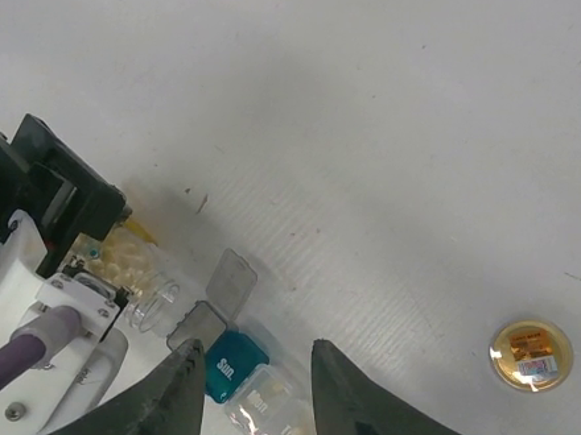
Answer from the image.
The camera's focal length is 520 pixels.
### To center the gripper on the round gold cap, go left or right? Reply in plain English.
The answer is right.

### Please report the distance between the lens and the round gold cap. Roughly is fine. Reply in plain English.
Roughly 10 in.

